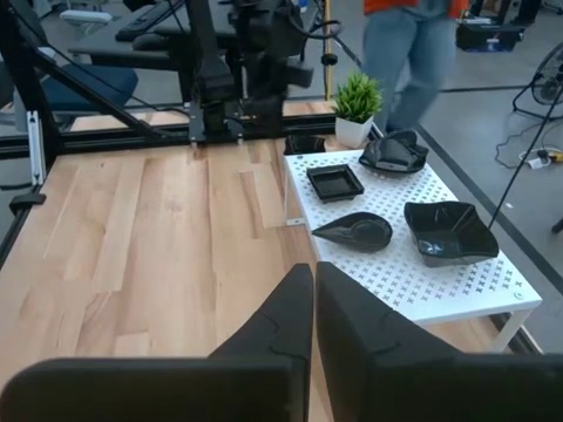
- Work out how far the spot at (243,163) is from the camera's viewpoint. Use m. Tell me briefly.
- Around 0.83 m.
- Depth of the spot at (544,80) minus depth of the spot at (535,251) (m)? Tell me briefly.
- 1.04 m behind.
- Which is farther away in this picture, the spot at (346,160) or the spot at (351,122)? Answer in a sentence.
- I'd go with the spot at (351,122).
